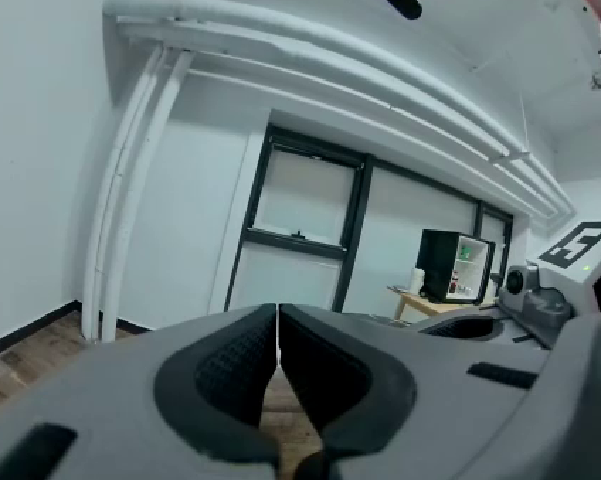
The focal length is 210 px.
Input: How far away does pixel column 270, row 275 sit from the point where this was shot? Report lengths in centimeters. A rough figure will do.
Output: 170 centimeters
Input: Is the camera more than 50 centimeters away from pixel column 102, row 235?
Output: Yes
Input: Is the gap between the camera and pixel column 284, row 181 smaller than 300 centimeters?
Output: Yes
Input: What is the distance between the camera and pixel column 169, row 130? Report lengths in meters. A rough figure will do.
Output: 1.09 meters
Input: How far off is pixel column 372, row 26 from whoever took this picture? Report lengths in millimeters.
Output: 1223 millimeters
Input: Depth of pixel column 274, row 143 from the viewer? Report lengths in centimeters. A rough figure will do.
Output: 154 centimeters
